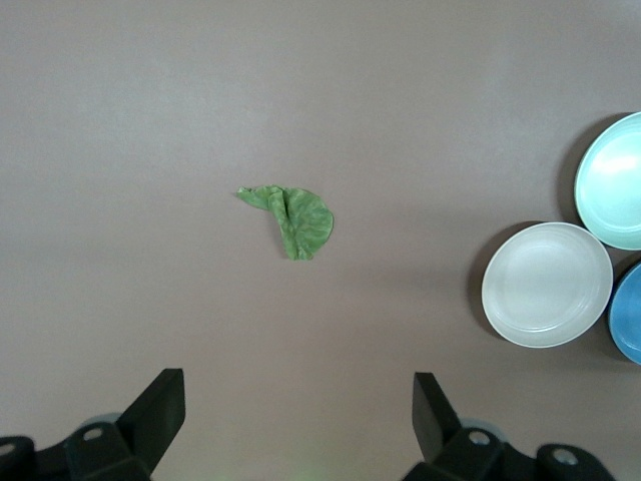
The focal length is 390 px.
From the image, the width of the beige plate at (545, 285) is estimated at 8in.
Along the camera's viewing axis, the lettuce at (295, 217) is 22in out.
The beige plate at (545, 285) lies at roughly 23in from the camera.
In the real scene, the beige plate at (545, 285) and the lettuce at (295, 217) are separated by 16in, point to point.
